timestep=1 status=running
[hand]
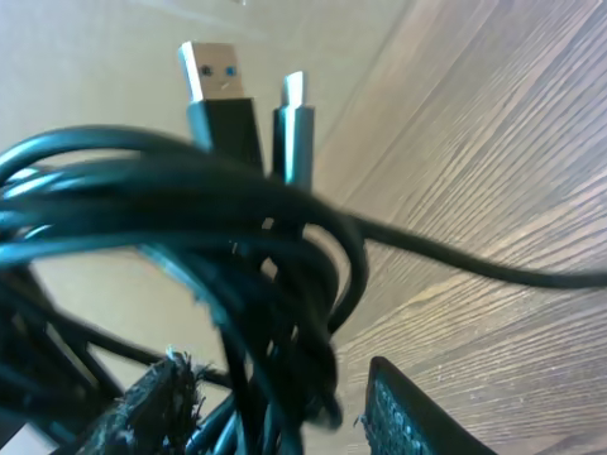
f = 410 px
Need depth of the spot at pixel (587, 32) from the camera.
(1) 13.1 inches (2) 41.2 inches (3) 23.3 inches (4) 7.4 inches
(1)
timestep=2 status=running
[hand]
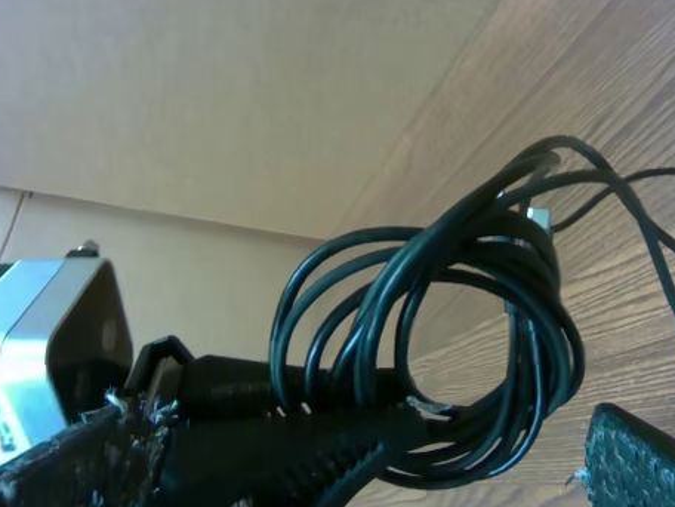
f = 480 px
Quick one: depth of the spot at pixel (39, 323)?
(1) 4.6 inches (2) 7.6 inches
(1)
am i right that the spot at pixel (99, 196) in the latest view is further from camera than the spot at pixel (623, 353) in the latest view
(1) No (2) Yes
(2)
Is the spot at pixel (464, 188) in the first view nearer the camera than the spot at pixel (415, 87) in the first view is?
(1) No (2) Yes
(2)
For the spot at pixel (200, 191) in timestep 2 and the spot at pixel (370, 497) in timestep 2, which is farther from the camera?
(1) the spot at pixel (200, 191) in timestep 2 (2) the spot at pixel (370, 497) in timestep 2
(1)
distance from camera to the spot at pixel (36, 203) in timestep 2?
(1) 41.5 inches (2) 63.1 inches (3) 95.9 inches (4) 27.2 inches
(1)
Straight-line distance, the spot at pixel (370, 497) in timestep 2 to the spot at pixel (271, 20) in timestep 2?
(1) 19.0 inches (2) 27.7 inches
(2)
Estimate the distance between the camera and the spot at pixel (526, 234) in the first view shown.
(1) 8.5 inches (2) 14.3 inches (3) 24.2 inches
(2)
